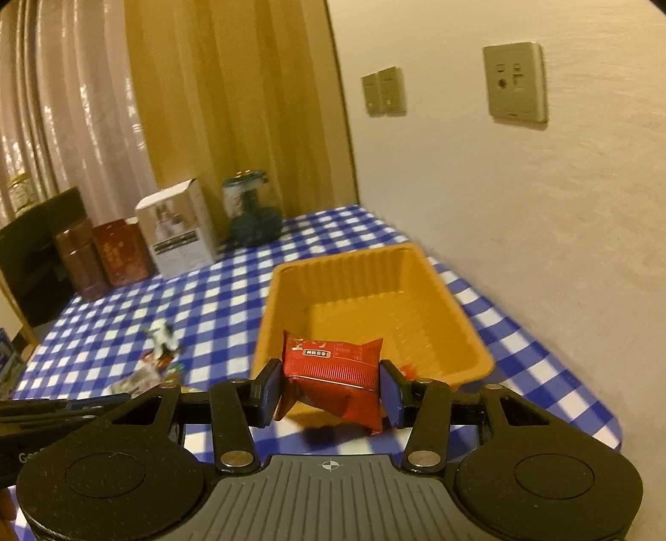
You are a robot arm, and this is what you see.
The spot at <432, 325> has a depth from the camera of 35.7 centimetres.
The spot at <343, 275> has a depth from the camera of 46.3 centimetres.
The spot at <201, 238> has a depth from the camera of 64.5 centimetres.
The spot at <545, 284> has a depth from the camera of 29.7 centimetres.
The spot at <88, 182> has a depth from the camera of 128.4 centimetres.
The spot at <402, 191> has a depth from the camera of 60.2 centimetres.
